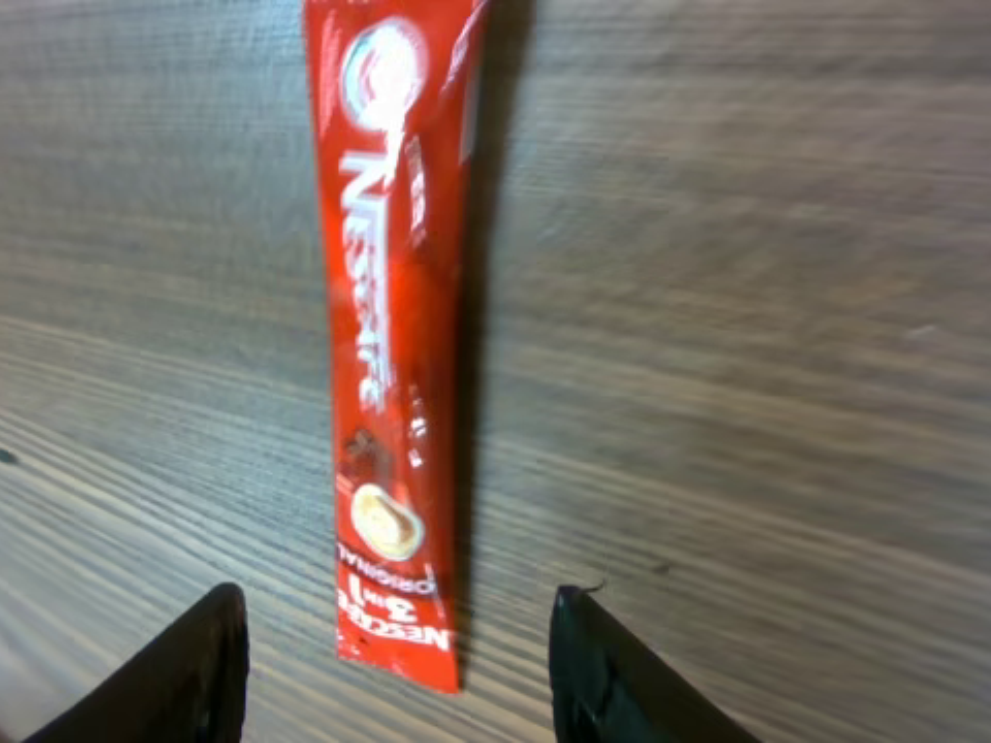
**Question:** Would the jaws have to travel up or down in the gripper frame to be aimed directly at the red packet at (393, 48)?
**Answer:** up

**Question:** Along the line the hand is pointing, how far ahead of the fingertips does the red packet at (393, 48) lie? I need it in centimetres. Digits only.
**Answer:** 4.1

